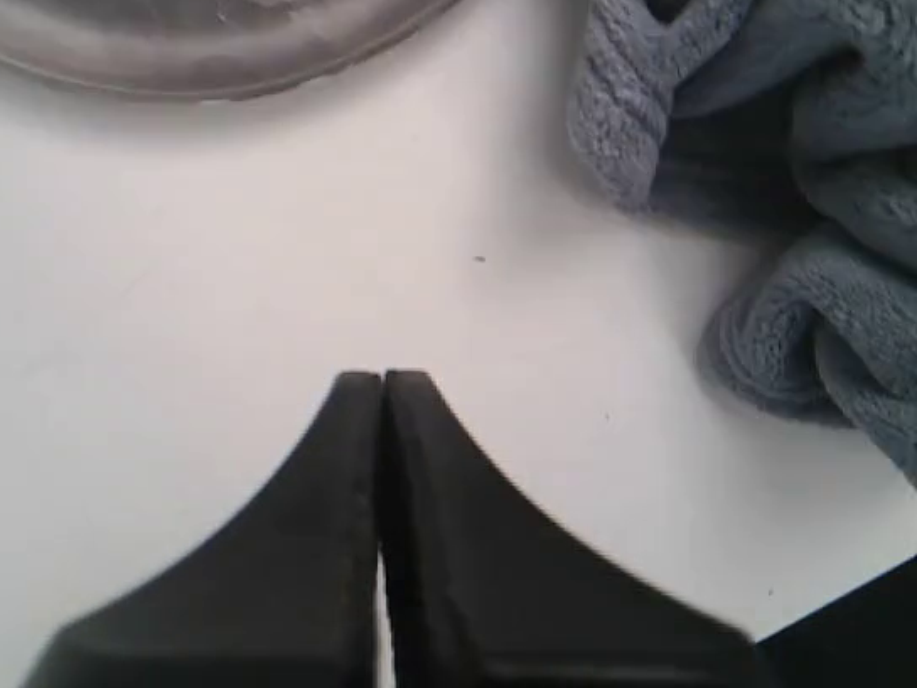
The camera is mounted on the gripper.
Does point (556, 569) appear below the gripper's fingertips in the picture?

yes

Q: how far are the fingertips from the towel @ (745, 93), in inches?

about 6.5 inches

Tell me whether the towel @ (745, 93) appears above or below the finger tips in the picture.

above

